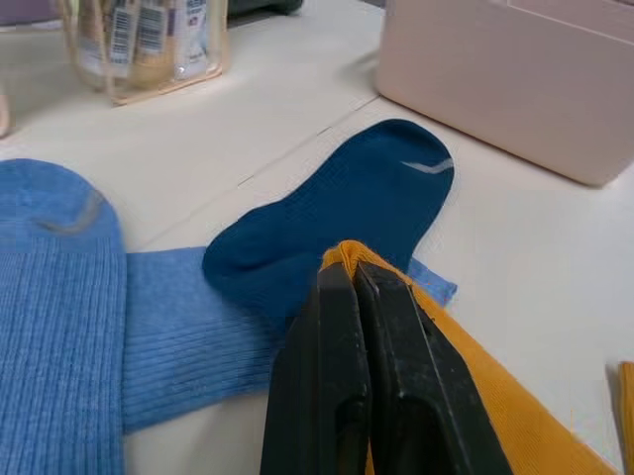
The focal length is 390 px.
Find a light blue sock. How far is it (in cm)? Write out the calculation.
Pixel: (196, 351)
Edges: (126, 341), (279, 336)
Span in the image = √((279 − 126)² + (341 − 336)²) = 153 px
Real span ≈ 5.7 cm
Distance = focal length × real span ÷ span in the image = 390 × 5.7 ÷ 153 = 14.5 cm
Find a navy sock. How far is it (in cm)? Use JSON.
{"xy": [377, 193], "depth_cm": 23.3}
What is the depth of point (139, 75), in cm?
27.8
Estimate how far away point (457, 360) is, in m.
0.065
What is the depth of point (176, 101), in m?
0.296
